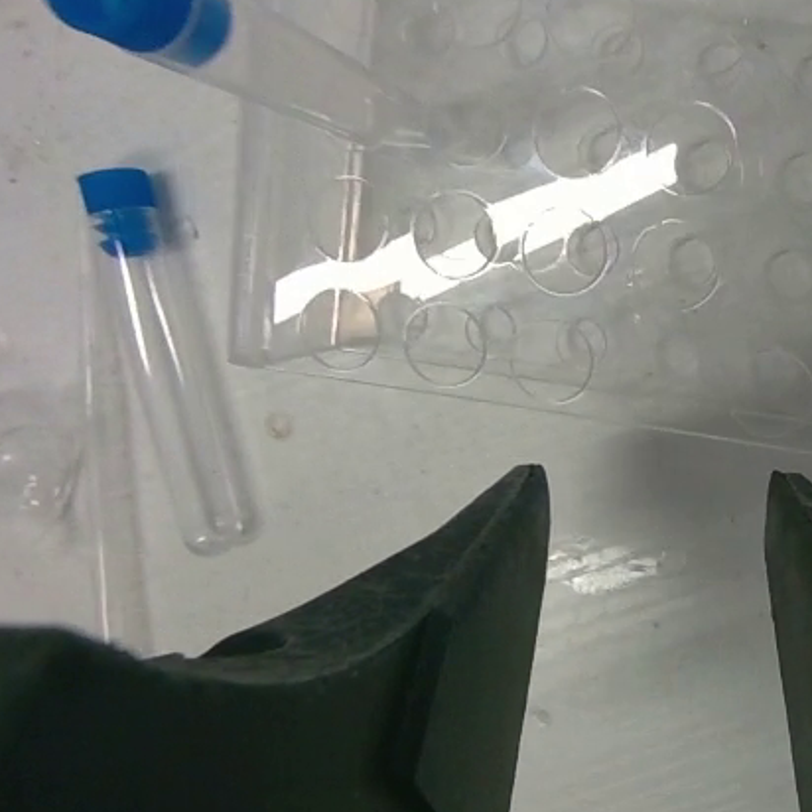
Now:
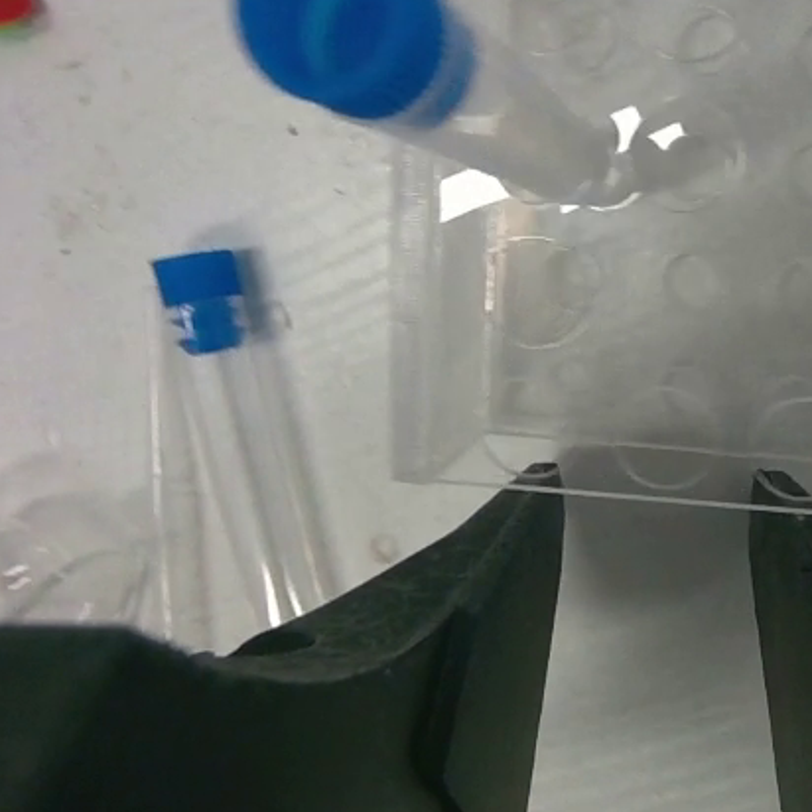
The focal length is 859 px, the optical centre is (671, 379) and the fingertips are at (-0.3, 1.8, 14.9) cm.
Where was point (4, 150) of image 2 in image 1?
out of view
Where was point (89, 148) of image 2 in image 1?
[32, 93]
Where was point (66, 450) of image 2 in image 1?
[14, 349]
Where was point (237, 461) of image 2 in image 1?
[154, 354]
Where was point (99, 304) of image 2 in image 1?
[41, 224]
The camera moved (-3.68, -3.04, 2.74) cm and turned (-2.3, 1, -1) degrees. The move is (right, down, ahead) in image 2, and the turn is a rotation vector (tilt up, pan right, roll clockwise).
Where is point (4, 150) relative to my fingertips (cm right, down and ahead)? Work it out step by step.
Match in image 1: out of view, so can't triangulate
Depth ≈ 15.2 cm
Right of the camera ≈ -12.0 cm
Down from the camera ≈ -4.1 cm
Offset = (right, down, depth) - fingertips = (-12.0, -4.1, 15.2) - (-0.3, 1.8, 14.9) = (-11.7, -5.9, 0.3) cm
If I closed now, would that point be between the fingertips? no
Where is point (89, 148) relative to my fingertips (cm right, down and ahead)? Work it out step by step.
Match in image 1: (32, 93)
Lens distortion: small
Corrected for the turn = (32, 93) rotated by (2.3, -1, 1) degrees = (4, 38)
Parallax in y = 38 - 148 = -110 px
Pixels from centre = 38 - 379 = -341 px
Depth = (focal length * move down - pixels from centre * move ahead) / parallax = (859 * (-3.04) - (-341) * 2.74) / (-110) = (-2611.36 - (-934.34)) / (-110) = -1677.02 / (-110) = 15.2 cm
Right of the camera ≈ -10.4 cm
Down from the camera ≈ -4.2 cm
Offset = (right, down, depth) - fingertips = (-10.4, -4.2, 15.2) - (-0.3, 1.8, 14.9) = (-10.1, -6.0, 0.3) cm
If I closed now, would that point be between the fingertips? no
